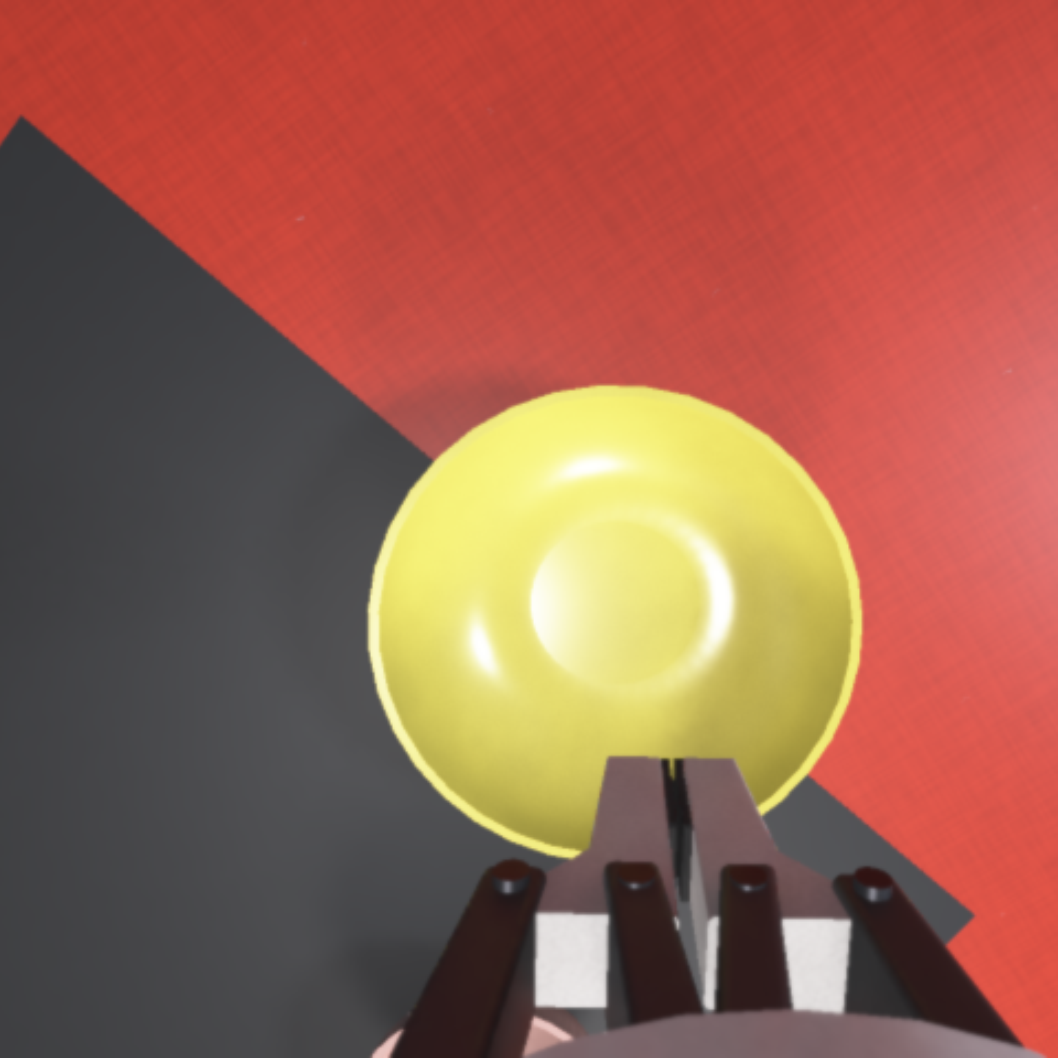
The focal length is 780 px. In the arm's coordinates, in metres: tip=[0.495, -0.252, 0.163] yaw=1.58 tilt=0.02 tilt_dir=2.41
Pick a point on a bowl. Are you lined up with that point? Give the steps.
Bowl: pixel (611, 609)
Spot straight below the gripper: (639, 588)
Error right in the picture ≈ -0.010 m
Error up in the picture ≈ -0.008 m
Picture right, in the arm's axes = (cos(yaw), sin(yaw)) = (cos(1.58), sin(1.58)) = (-0.009, 1.000)
Picture up, in the arm's axes = (-sin(yaw), cos(yaw)) = (-1.000, -0.009)
Move = error right · picture right + error up · picture up = -0.010 · (-0.009, 1.000) + (-0.008) · (-1.000, -0.009) = (0.008, -0.010) m
Target = tip + move = (0.495, -0.252) + (0.008, -0.010) = (0.503, -0.262) m
Distance to move = √(0.008² + (-0.010)²) = 0.013 m
Lined up (within 0.02 m)? 0.013 < 0.02, so yes
